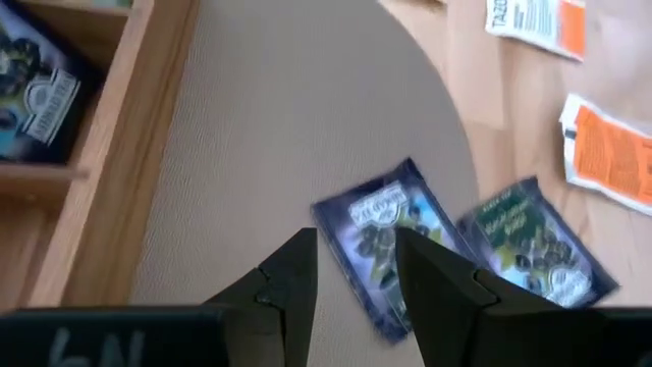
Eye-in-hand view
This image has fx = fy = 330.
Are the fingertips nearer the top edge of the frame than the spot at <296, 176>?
No.
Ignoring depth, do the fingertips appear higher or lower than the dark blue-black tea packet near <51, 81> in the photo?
Lower.
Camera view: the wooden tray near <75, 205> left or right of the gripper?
Left.
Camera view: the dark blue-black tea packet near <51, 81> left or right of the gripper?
Left.
